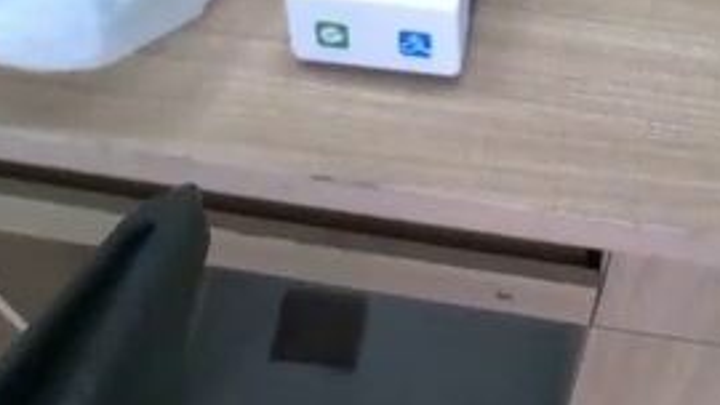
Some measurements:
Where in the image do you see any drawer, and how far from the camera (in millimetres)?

(241, 235), 554 mm

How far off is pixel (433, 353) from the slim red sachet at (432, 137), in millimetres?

not found

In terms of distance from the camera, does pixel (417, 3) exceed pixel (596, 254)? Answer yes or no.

no

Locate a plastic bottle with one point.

not in view

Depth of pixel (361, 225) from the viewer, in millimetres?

~540 mm

